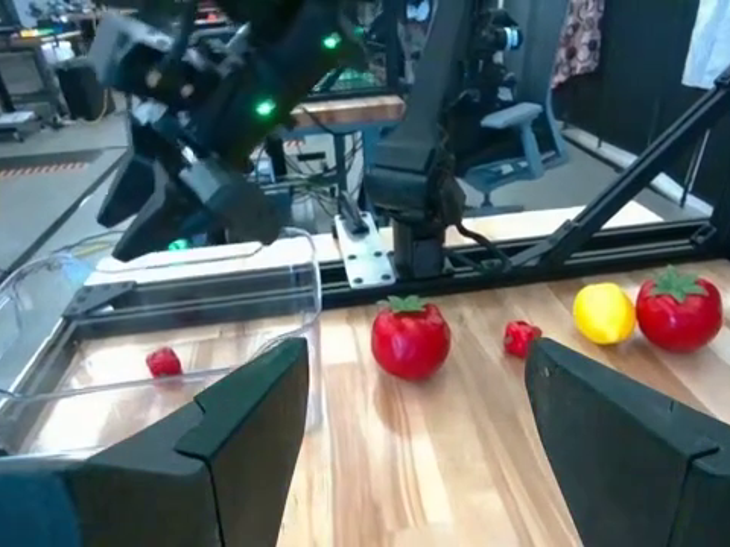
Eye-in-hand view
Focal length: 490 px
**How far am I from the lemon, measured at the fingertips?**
37.0 cm

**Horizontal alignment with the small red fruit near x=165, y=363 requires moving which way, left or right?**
Left

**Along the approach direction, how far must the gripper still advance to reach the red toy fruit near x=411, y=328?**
26.2 cm

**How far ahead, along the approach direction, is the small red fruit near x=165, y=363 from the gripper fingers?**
28.2 cm

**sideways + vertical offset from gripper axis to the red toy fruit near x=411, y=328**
1.5 cm right, 11.9 cm down

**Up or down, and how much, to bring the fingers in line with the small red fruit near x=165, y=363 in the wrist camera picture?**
16.3 cm down

